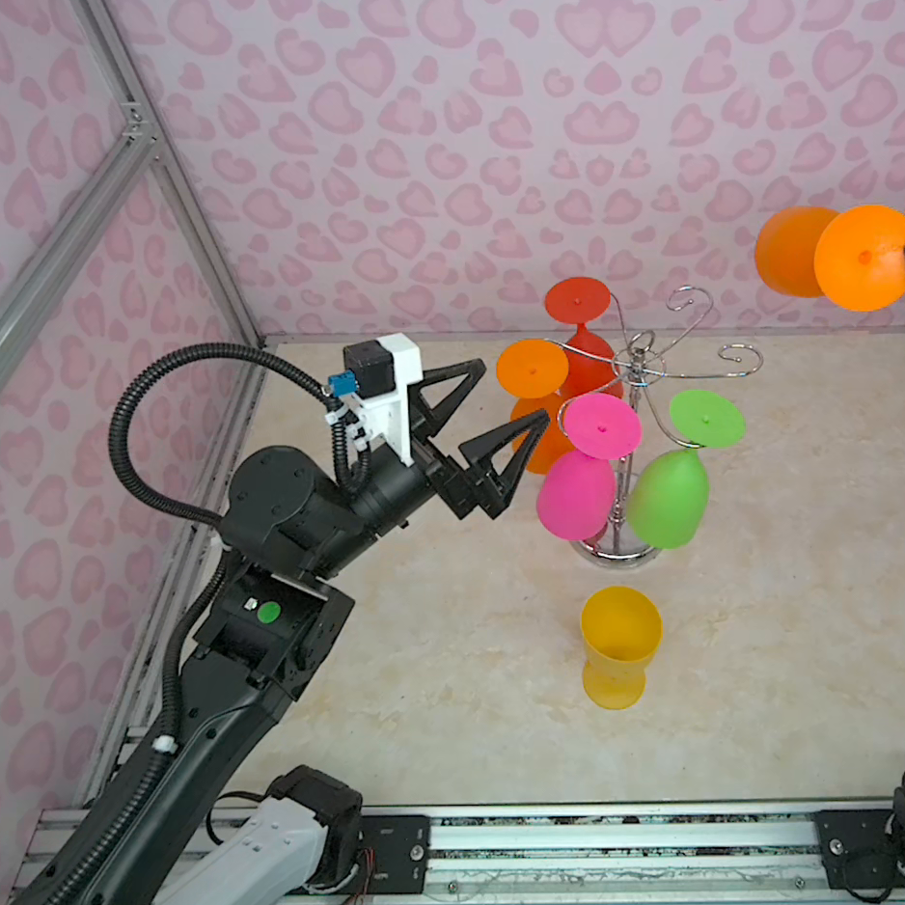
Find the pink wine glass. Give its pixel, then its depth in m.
(602, 429), 0.689 m
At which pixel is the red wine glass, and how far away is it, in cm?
(580, 301), 81.5 cm
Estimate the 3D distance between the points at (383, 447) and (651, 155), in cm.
66.1
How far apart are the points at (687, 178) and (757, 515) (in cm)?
49.3
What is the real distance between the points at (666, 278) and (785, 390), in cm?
26.6
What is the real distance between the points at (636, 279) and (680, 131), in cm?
25.6
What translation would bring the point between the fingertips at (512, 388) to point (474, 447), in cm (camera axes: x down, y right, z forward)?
4.3, -2.2, -7.7
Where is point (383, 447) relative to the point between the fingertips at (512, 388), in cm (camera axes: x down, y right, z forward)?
4.5, -9.6, -4.2
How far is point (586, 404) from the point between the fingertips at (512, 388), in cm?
12.1
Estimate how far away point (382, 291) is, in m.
1.192
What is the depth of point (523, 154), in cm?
101.5
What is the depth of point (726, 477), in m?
1.051
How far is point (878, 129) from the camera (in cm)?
98.5
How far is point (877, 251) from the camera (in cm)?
51.7
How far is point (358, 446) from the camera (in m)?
0.513
